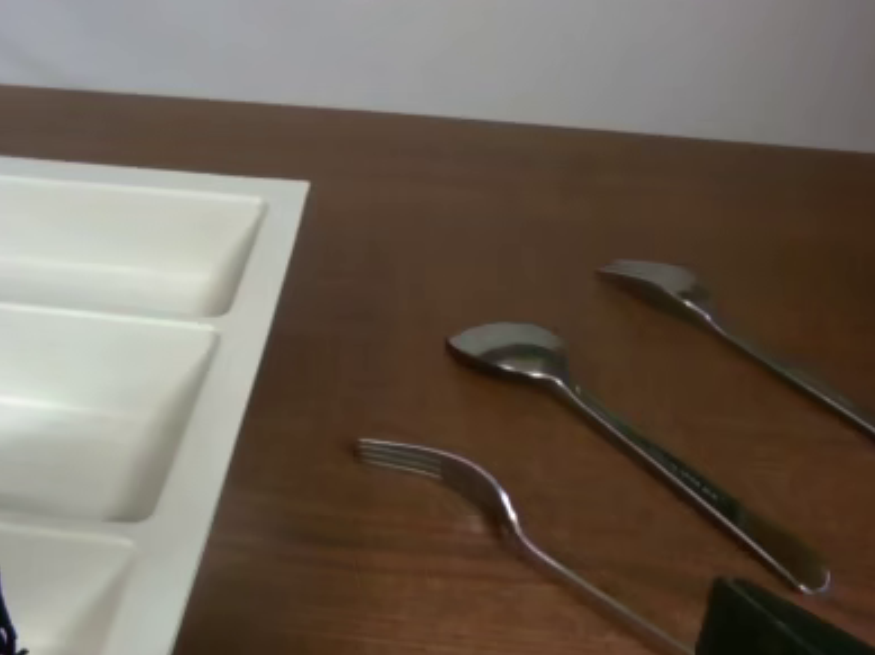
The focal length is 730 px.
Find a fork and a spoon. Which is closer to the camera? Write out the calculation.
Fork: at (664, 284), depth ~ 39.9 cm
Spoon: at (504, 347), depth ~ 35.6 cm
Comparison: 35.6 < 39.9
Answer: spoon
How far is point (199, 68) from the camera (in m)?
0.582
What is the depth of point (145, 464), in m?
0.302
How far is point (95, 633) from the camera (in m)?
0.231
